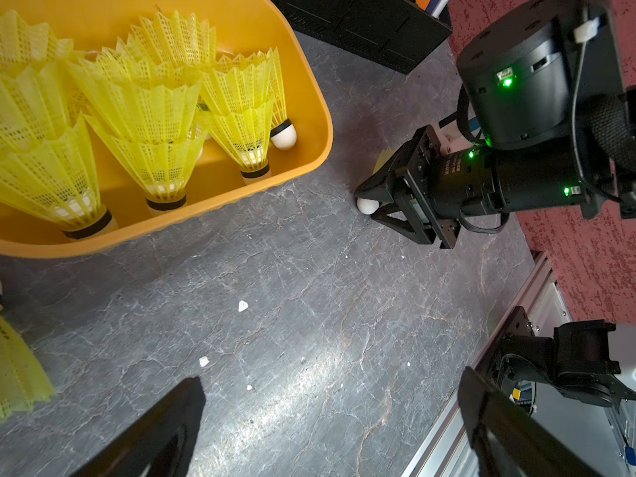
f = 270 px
Would you agree or disagree that, from the camera's view, the neon yellow shuttlecock at column 42, row 181 is not on the gripper's right?
agree
Could the gripper sweep through the whole left half of the photo and hit the neon yellow shuttlecock at column 42, row 181?
yes
